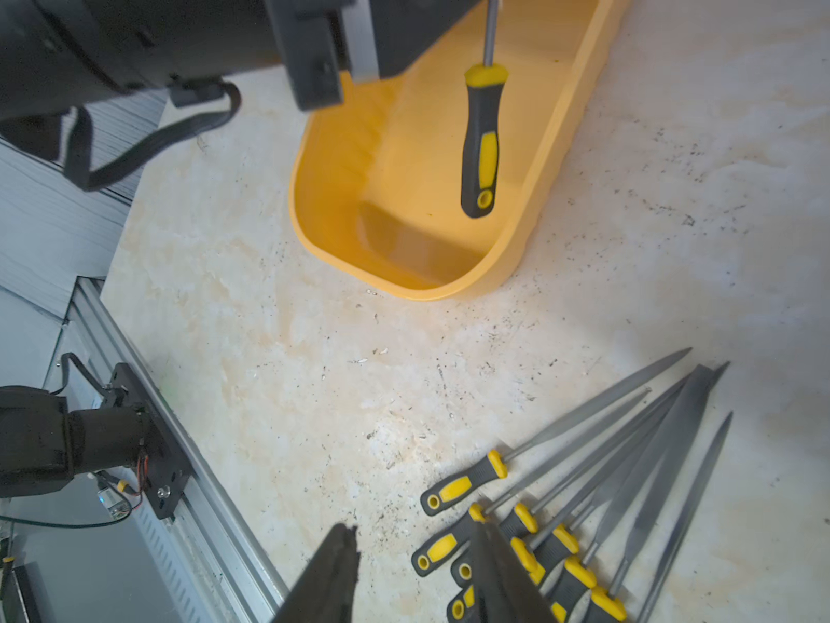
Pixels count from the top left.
lateral offset of the handle at column 451, row 489 from the gripper fingers? Use mm. Format: JSON Count right as positive.
Answer: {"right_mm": 22}
Would the gripper still be short of the handle at column 451, row 489 after advancing 39 mm in the direction it points? Format: JSON
Answer: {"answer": true}
